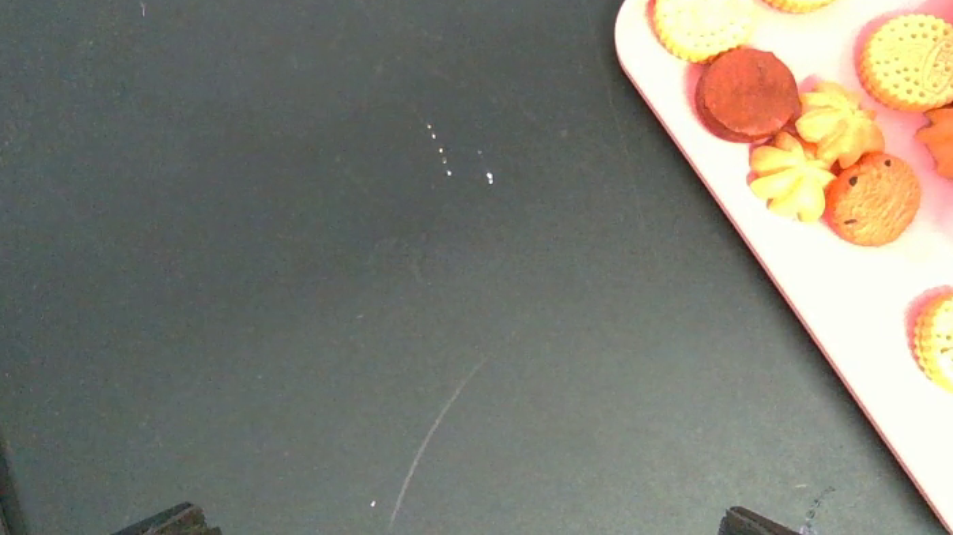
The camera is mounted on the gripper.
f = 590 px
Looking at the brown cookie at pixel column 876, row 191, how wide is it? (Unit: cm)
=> Around 4.4 centimeters.
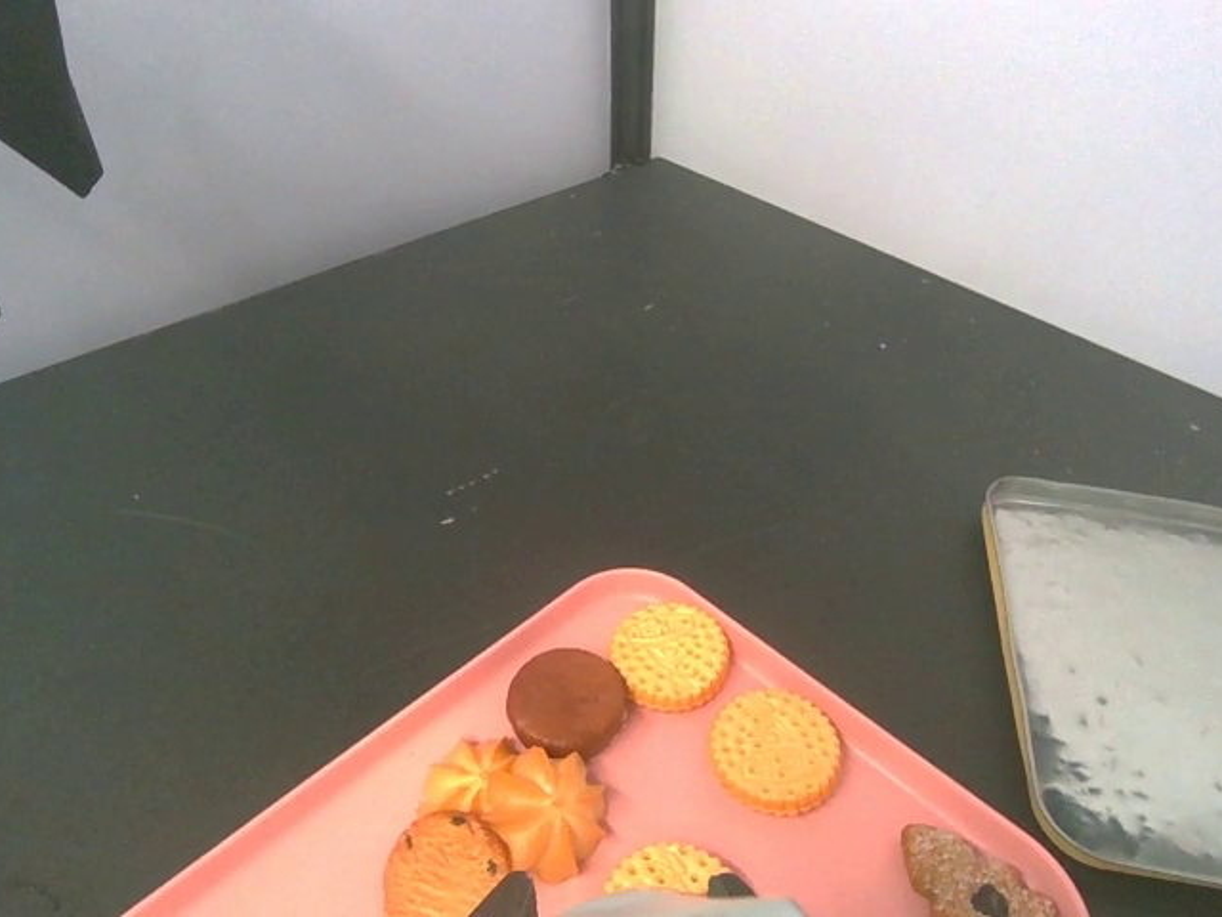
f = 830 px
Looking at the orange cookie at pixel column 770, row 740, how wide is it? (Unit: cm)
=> Around 4.6 centimeters.
